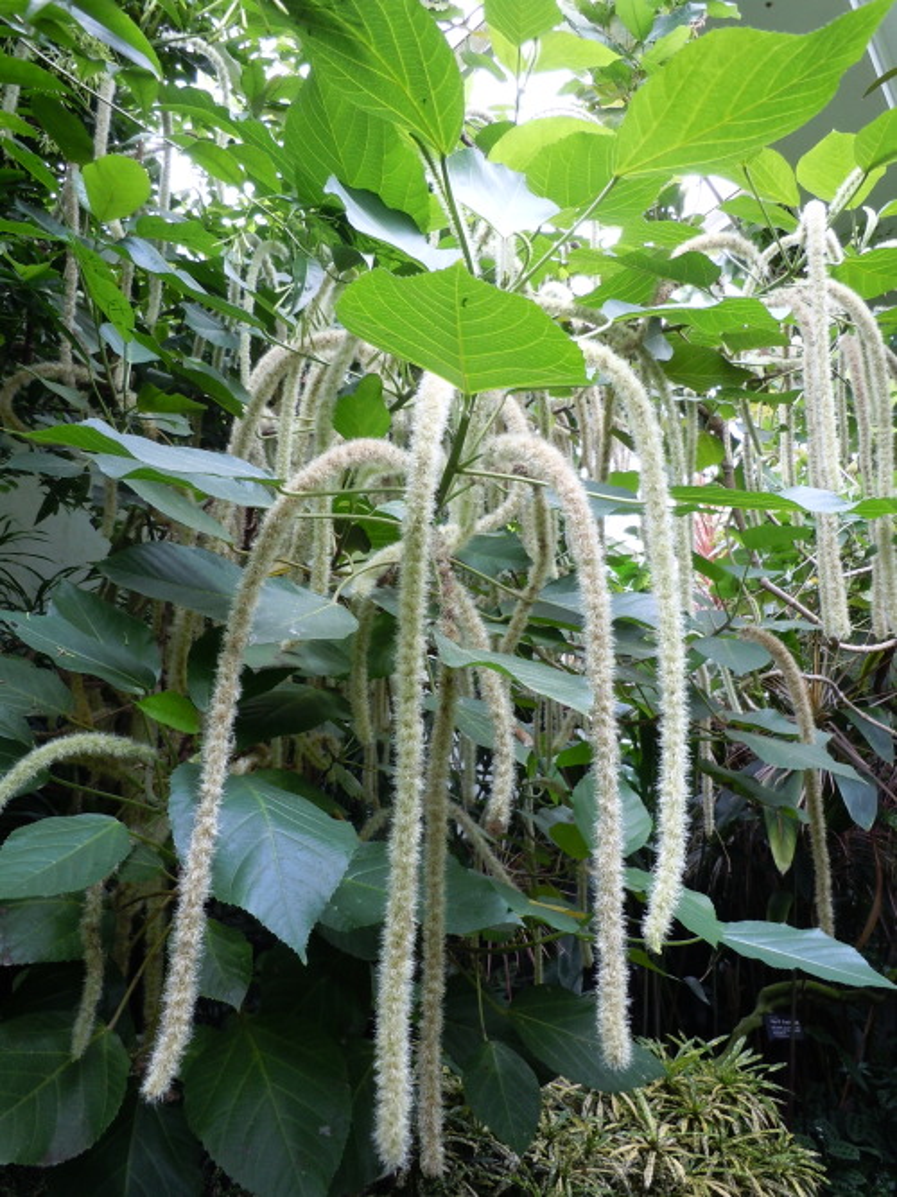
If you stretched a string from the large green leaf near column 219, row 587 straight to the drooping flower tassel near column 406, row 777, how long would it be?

Approx. 311 mm.

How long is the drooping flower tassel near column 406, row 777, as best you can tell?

Approx. 471 mm.

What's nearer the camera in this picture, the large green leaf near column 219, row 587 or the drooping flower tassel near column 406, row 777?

The drooping flower tassel.

